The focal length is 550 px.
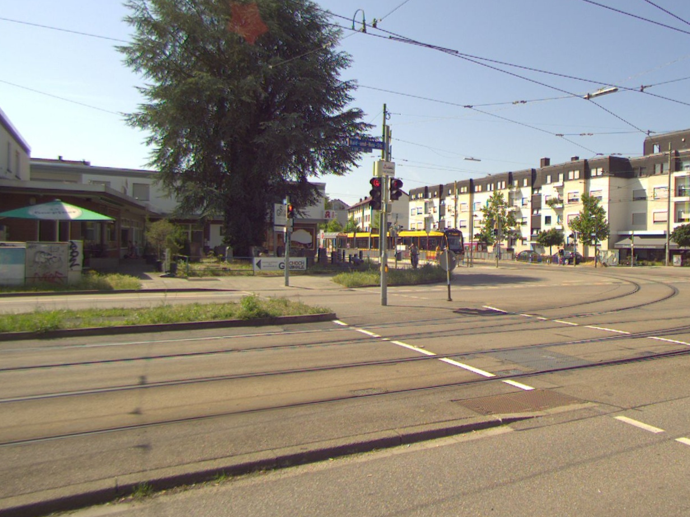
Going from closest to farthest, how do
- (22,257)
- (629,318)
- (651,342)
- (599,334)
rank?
(651,342), (599,334), (629,318), (22,257)

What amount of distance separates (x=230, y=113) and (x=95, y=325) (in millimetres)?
24279

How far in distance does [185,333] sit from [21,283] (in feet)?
40.3

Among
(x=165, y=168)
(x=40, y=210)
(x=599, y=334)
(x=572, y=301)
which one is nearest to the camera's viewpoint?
(x=599, y=334)

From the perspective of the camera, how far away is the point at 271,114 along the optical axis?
113ft

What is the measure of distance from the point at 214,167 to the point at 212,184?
109 cm

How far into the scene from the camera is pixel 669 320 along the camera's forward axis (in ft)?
35.0

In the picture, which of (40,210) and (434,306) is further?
(40,210)

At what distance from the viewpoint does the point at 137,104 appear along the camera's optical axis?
30549 millimetres

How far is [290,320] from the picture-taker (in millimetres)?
11087

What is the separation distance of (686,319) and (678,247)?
192ft

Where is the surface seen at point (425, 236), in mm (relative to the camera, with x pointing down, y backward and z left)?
(-2138, -54699, -8133)

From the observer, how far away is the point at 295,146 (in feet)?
114

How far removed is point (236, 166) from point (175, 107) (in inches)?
180

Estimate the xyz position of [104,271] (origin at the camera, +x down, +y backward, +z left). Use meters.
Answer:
(0.48, -23.54, 9.43)

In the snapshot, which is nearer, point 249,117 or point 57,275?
point 57,275

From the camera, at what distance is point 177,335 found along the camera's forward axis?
9480 mm

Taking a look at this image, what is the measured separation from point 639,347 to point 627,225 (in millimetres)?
64042

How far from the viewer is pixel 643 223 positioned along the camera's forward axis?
61.9m

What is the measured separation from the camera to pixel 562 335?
8986mm

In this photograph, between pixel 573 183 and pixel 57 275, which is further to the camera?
pixel 573 183

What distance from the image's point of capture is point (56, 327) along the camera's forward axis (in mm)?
9725

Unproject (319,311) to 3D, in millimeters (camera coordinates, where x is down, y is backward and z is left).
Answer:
(1066, -11692, 496)
